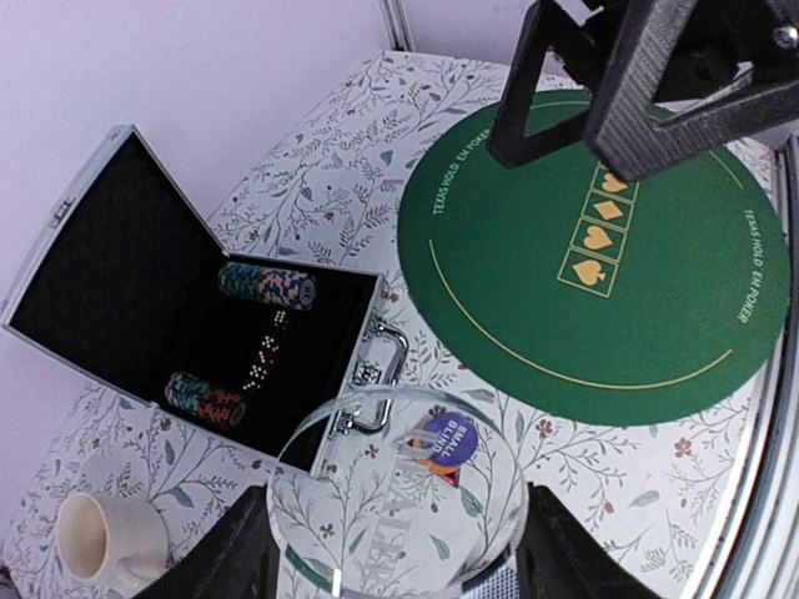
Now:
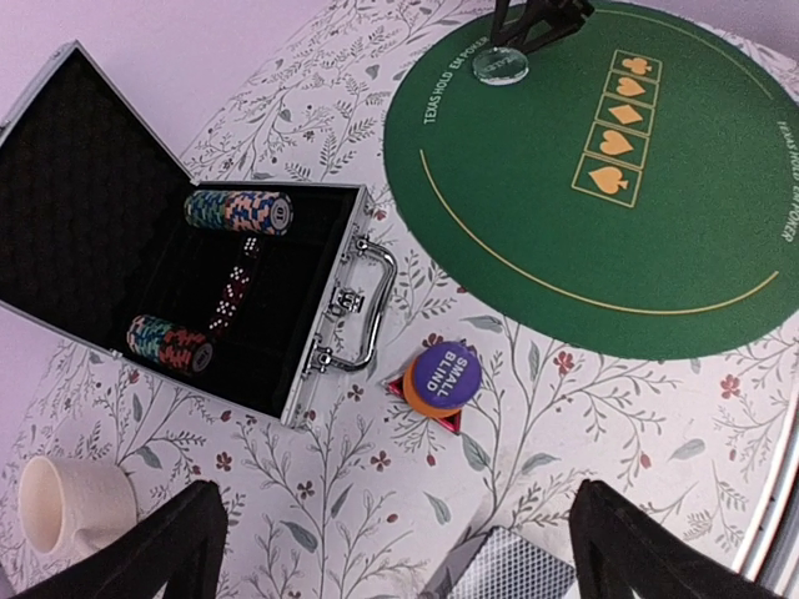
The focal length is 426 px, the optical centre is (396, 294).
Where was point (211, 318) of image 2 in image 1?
[245, 380]
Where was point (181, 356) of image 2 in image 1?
[220, 412]
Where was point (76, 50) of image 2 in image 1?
[132, 134]
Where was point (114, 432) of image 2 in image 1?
[145, 473]
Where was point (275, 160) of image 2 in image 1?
[298, 237]
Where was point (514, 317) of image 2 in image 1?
[505, 391]
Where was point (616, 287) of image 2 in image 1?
[589, 367]
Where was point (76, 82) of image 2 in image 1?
[130, 162]
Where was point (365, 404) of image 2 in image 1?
[379, 461]
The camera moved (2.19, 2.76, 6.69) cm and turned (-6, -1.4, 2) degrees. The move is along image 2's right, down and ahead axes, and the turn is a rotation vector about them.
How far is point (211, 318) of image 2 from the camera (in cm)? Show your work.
Same point in image 1: (245, 380)
Lens distortion: too large to triangulate
Depth ≈ 35.0 cm
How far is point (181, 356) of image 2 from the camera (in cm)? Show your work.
Same point in image 1: (220, 412)
Lens distortion: too large to triangulate
Depth ≈ 31.5 cm
